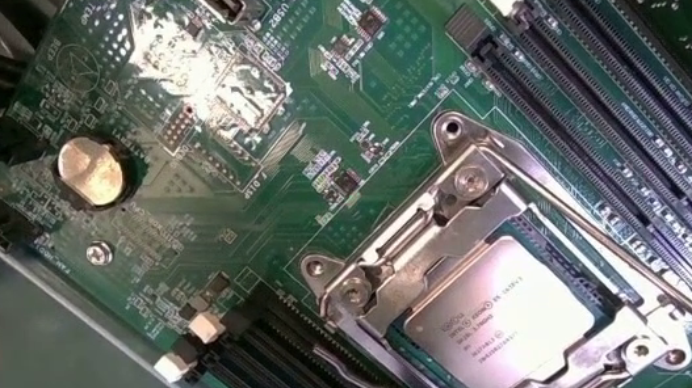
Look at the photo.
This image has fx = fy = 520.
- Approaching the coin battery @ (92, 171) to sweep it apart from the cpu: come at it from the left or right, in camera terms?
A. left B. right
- B. right
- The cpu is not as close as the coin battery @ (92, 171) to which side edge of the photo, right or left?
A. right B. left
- B. left
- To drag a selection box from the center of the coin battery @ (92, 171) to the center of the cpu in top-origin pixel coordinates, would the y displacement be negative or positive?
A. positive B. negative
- A. positive
